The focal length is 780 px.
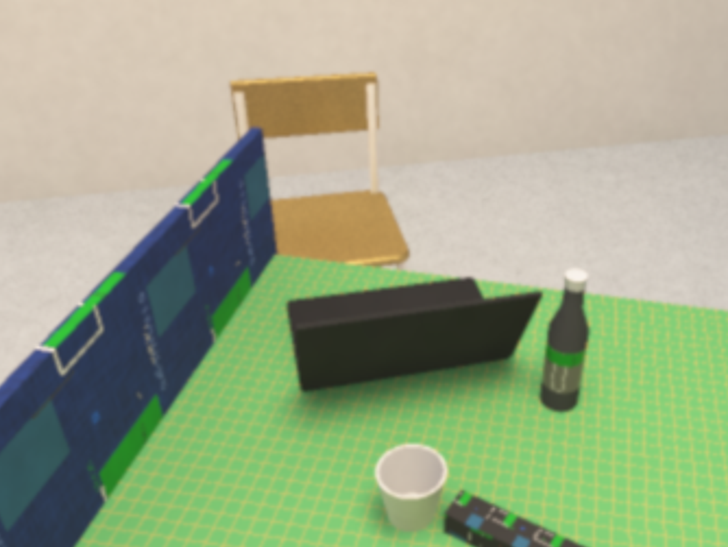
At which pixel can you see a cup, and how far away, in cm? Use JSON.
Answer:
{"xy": [410, 480], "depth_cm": 102.1}

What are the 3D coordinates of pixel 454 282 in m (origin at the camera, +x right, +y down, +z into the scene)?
(0.166, 0.017, 1.417)

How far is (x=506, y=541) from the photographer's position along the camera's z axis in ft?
3.007

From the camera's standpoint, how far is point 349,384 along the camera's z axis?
3.995 ft

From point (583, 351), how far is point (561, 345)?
0.038m

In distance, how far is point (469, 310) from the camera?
106.6 cm

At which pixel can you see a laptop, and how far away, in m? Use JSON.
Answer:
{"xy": [404, 332], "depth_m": 1.090}

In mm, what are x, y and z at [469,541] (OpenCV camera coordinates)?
(132, 335, 956)

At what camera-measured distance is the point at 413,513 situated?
95.3 cm

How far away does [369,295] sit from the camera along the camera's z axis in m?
1.394

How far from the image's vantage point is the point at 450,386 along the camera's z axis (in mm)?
1204

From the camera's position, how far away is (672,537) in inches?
37.23

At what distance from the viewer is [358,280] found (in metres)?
1.456

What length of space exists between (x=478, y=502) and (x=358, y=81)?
1.641 metres
